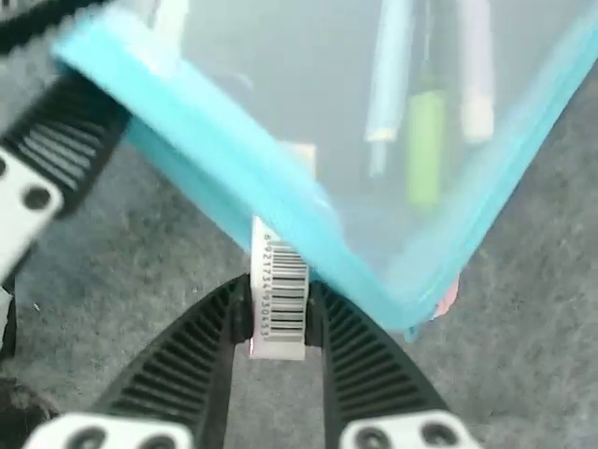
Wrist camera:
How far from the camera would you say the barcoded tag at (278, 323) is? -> 12.7 cm
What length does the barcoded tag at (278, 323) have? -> 3.6 cm
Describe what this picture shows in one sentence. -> A robot gripper with black ribbed fingers holds a white barcoded tag by a see-through, light-blue-edged container with long, thin colored items inside, above a rough grey surface.
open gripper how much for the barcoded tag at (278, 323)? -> 1.7 cm
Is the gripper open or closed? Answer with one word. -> Closed
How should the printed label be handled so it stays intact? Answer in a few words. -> Gently, without sudden tugs.
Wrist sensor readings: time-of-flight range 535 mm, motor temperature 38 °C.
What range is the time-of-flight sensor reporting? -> The time-of-flight sensor is reporting 535 mm.
